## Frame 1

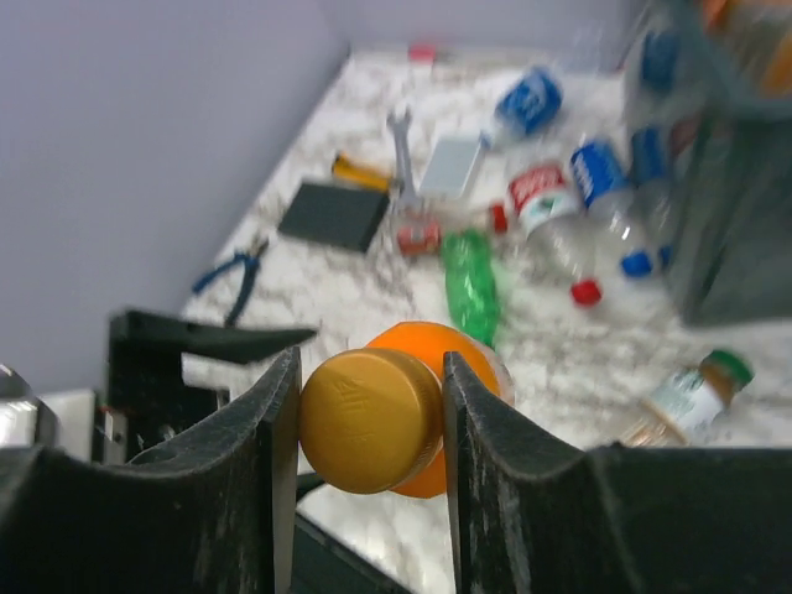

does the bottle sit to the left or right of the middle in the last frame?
Right

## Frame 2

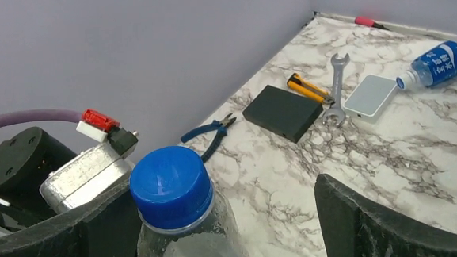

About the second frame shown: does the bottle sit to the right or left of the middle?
Right

